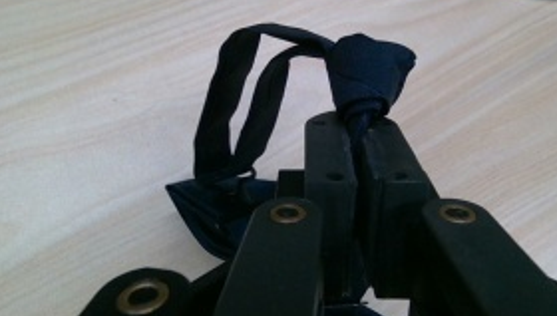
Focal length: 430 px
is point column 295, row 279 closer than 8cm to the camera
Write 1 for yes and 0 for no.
1

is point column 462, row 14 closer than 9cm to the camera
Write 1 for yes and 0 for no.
0

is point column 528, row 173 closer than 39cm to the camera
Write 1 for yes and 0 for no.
1

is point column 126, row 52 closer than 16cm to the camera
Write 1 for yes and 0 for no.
0

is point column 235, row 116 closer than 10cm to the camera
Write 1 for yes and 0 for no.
0

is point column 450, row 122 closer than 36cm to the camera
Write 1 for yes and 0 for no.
1

